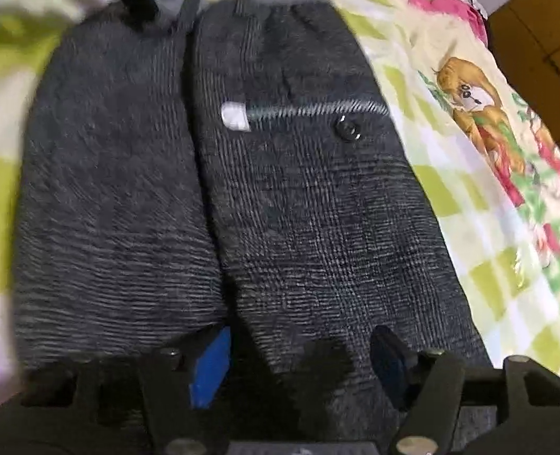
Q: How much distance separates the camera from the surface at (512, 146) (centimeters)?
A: 56.6
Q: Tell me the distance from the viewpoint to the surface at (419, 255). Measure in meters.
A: 0.185
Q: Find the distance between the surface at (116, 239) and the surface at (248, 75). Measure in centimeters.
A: 12.2
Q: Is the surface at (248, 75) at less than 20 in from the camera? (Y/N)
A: Y
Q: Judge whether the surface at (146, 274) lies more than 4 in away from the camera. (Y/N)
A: Y
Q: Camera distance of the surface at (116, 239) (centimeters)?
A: 14.5
